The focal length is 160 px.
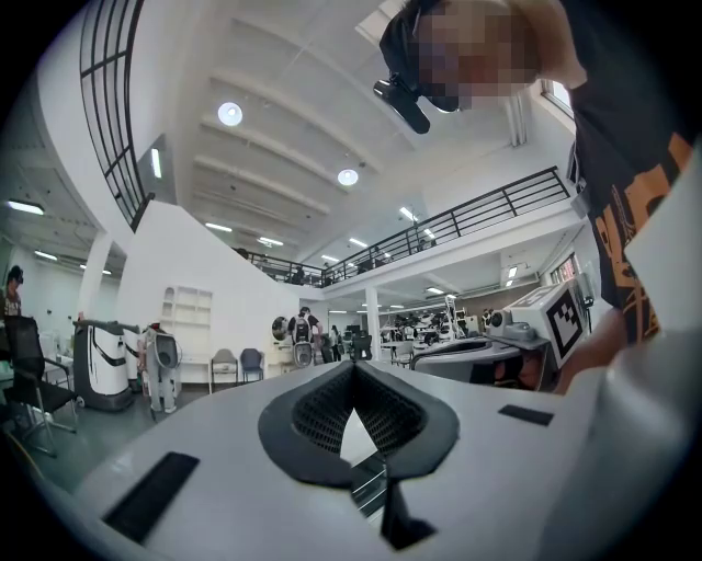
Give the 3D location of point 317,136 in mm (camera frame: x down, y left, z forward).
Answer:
(-3108, 730, 2858)

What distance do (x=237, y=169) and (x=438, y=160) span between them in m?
4.95

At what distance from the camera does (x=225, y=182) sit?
3491mm

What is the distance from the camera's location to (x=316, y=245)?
581.9cm

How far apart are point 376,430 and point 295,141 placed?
14.515ft

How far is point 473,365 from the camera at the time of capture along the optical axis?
0.11 meters

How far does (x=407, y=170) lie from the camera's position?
138.52 inches

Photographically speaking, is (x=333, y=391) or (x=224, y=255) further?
(x=224, y=255)

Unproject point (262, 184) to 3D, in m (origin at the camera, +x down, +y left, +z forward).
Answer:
(-2.539, 2.361, 3.722)

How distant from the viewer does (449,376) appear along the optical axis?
0.12m

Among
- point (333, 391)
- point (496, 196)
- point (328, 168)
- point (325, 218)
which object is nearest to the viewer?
point (333, 391)

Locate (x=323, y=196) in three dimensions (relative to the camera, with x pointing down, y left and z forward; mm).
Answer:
(-2474, 841, 4555)

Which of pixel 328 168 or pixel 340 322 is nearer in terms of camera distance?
pixel 328 168

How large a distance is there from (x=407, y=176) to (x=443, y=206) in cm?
116.8

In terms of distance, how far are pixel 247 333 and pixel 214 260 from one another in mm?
1787

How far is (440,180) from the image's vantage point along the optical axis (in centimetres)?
337.1

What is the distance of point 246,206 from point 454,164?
5852mm

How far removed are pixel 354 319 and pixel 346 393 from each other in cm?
623.3

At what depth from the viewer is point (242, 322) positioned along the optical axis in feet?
10.51

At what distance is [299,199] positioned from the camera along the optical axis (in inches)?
173.32

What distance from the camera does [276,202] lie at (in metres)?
4.53

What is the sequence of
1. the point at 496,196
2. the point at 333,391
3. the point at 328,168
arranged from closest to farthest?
the point at 333,391
the point at 496,196
the point at 328,168

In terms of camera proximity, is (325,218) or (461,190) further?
(325,218)
